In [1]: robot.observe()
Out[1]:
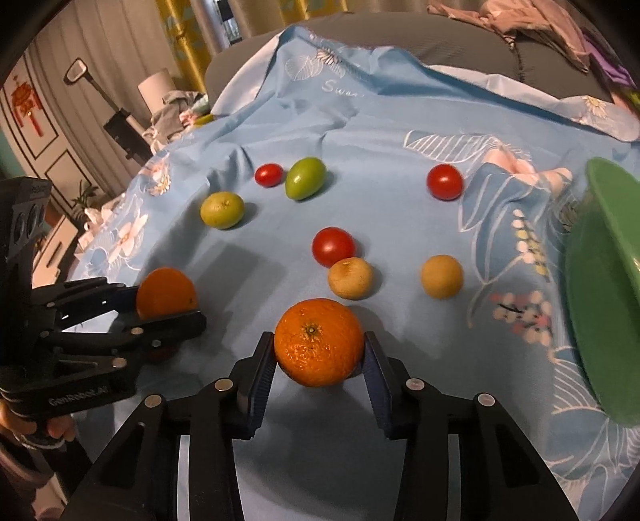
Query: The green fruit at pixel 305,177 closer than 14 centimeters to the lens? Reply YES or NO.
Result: NO.
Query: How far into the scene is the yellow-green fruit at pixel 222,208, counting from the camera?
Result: 20.1 centimeters.
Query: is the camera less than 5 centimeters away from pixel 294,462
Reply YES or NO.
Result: NO.
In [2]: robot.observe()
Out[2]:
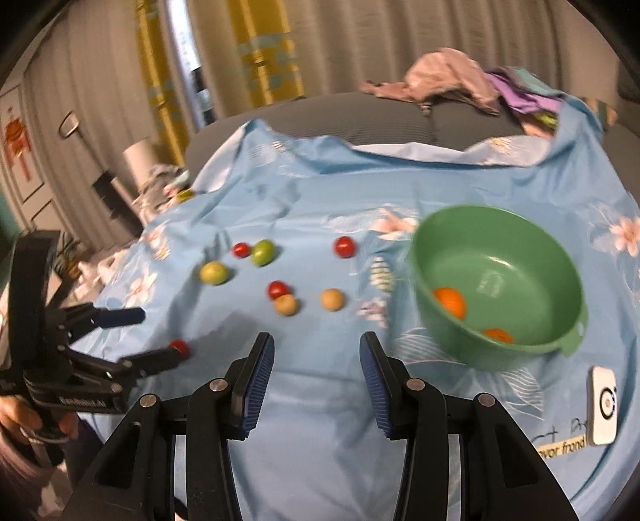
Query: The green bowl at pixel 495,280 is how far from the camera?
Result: 25.7 centimeters.
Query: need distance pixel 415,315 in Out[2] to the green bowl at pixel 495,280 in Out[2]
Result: 12.5 centimeters.
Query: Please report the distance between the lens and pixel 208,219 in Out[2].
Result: 51.3 centimeters.
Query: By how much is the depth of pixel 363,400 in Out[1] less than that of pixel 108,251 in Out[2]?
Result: 143.3 centimeters.
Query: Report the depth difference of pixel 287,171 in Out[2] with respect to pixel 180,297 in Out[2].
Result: 30.0 centimeters.
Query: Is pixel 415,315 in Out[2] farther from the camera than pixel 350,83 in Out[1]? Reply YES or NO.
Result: NO.
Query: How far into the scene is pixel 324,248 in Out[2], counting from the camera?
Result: 37.4 centimeters.
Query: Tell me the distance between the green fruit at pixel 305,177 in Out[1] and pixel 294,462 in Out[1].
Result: 20.7 centimeters.
